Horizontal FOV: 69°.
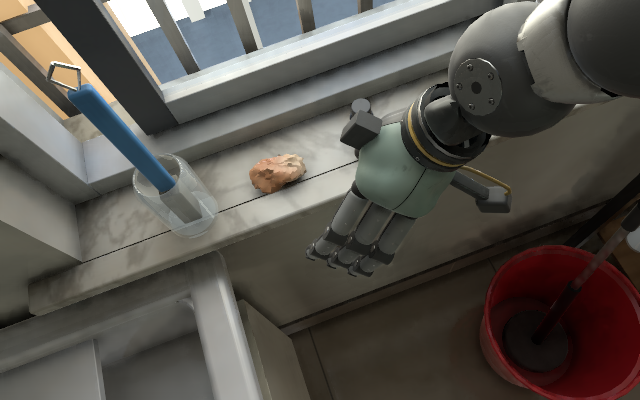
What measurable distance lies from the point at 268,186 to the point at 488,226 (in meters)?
0.75

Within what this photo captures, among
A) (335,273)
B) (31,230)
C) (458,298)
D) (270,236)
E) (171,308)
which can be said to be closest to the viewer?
(31,230)

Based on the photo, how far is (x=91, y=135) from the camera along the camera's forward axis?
724 mm

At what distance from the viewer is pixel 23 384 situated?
67.3cm

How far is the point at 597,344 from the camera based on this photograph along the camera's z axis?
1215 millimetres

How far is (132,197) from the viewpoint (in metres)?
0.67

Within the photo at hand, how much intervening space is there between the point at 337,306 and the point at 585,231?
0.70 metres

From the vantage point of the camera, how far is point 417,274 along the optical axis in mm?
1362

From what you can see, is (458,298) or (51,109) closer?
(51,109)

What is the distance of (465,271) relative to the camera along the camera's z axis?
4.804 ft

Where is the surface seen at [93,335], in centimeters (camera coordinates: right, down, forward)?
(-32.8, 19.6, 68.0)

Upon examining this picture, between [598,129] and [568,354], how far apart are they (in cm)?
75.5

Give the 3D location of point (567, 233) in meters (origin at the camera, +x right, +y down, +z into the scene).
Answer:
(0.777, 0.105, 1.476)

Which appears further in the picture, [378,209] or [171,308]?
[171,308]

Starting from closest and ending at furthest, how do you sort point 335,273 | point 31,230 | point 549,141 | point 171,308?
1. point 31,230
2. point 171,308
3. point 549,141
4. point 335,273

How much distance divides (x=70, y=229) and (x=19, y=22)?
29.2cm

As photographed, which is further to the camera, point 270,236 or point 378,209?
point 270,236

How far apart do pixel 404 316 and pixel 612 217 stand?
62.1 cm

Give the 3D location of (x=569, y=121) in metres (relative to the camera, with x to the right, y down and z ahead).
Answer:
(0.420, -0.132, 0.792)

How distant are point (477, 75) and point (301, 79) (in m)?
0.44

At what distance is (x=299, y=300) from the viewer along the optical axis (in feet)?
3.89

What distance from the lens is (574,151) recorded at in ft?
3.05

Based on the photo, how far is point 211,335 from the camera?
64.6cm
